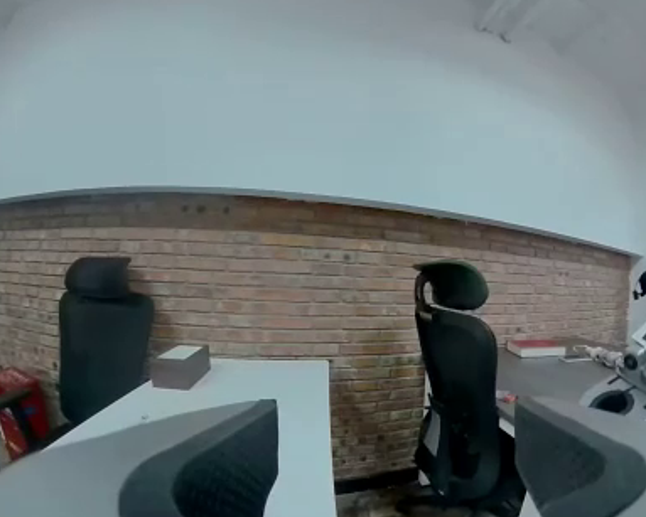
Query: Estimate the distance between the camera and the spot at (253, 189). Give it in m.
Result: 1.049
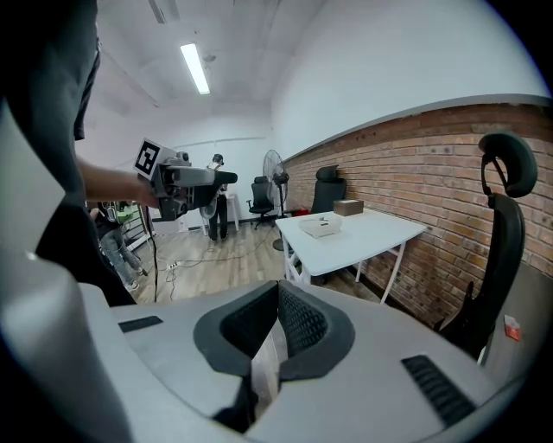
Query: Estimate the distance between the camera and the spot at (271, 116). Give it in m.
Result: 3.034
